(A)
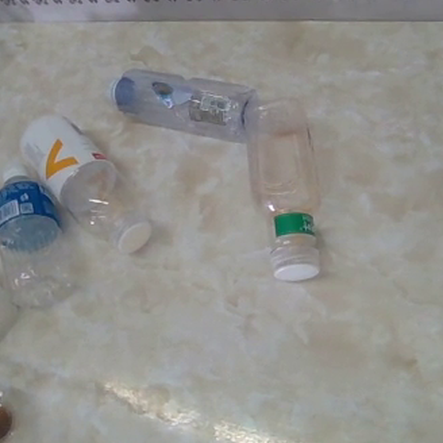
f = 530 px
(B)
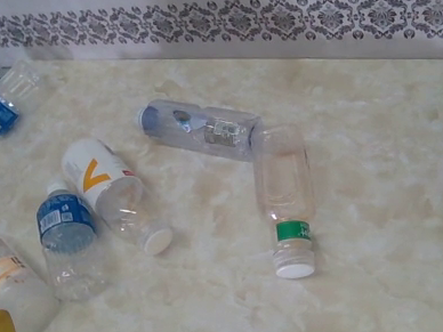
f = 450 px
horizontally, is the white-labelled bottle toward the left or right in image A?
left

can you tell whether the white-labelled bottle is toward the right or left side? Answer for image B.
left

